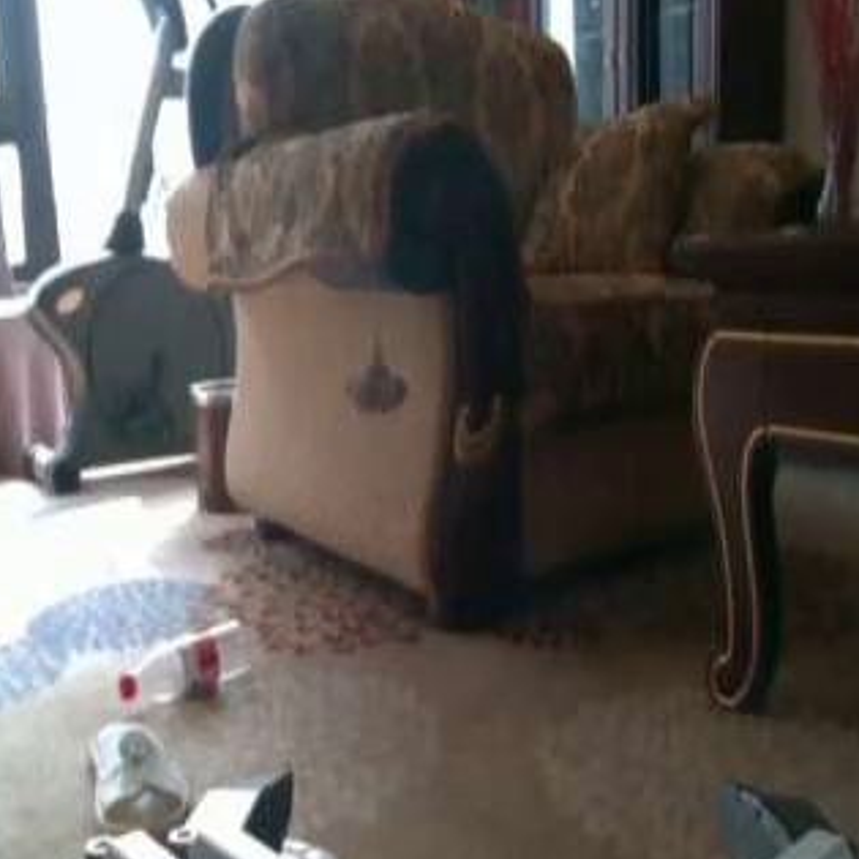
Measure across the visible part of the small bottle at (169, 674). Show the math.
Real size ≈ 22.8 cm
Opposite edges: (117, 691), (247, 650)
Size in pixels = √((247 - 117)² + (691 - 650)²) = 136 px
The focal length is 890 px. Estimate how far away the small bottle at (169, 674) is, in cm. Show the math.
Distance = focal length · real size / size in pixels = 890 · 22.8 / 136 = 149.2 cm
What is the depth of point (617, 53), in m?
3.527
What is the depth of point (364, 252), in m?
1.385
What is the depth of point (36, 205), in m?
3.524
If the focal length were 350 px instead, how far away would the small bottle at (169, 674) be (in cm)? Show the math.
Distance = focal length · real size / size in pixels = 350 · 22.8 / 136 = 58.7 cm
